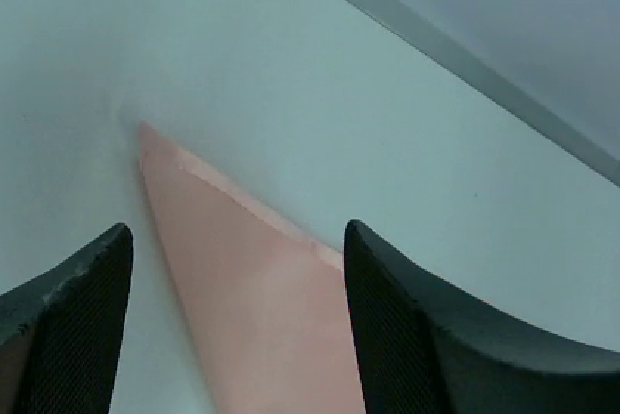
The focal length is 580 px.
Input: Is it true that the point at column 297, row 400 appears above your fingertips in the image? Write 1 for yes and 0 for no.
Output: 0
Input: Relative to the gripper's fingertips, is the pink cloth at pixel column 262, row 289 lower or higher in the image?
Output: lower
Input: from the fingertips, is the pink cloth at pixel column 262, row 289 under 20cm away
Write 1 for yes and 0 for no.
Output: 1
